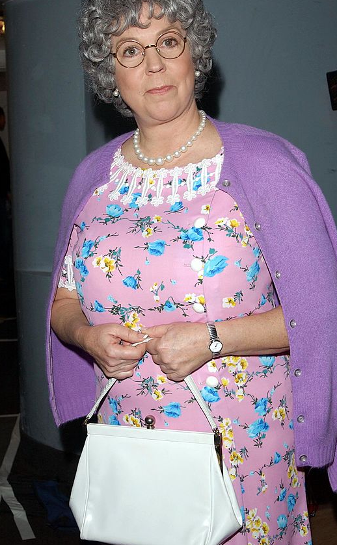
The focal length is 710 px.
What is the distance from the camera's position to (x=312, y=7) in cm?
291

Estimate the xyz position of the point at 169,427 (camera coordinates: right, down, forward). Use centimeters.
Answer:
(0, 34, 155)

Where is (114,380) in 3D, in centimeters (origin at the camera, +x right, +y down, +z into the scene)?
(-12, 24, 156)

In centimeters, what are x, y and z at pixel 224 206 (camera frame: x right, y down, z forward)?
(12, -14, 151)

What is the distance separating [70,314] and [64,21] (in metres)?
1.99

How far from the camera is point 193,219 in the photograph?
1.50 metres

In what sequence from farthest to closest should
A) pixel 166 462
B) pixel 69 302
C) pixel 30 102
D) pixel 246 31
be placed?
pixel 30 102 → pixel 246 31 → pixel 69 302 → pixel 166 462

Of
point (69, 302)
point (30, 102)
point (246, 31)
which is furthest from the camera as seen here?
point (30, 102)

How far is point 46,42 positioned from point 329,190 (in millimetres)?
1492

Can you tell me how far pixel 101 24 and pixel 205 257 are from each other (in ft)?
1.94

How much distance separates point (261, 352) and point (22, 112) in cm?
238

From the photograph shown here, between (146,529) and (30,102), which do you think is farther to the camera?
(30,102)

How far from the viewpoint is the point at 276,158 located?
1.53 metres

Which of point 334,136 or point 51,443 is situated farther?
point 51,443

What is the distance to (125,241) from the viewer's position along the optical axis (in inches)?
61.0

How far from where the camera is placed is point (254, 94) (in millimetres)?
2887

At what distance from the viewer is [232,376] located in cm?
155

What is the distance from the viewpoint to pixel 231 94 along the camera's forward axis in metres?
2.86

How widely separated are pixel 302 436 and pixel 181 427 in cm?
26

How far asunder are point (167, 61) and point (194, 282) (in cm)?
50

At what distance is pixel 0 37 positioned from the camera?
754 centimetres

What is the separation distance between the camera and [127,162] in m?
1.71

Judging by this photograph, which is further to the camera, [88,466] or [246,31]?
[246,31]
